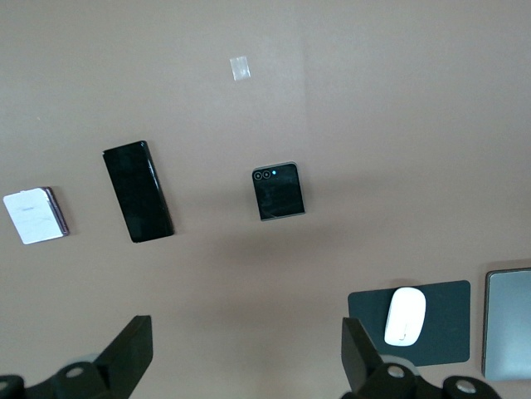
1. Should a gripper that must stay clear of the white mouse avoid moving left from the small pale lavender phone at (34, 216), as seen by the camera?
no
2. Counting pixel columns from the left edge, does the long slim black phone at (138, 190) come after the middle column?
no
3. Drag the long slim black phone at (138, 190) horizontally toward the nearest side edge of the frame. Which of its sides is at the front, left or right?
left
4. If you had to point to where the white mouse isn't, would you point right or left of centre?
left
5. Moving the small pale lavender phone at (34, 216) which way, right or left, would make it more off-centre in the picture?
left
